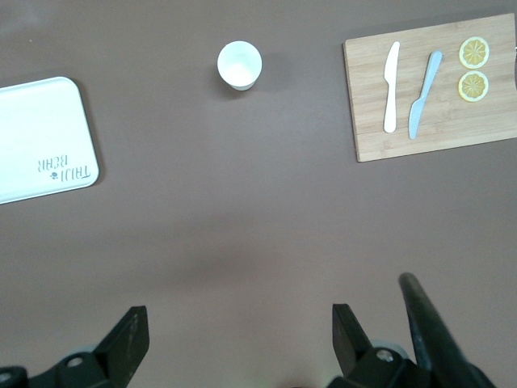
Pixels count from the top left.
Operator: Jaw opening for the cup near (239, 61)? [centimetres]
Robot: 7.7 cm.
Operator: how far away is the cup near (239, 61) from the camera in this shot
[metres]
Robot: 0.570 m.
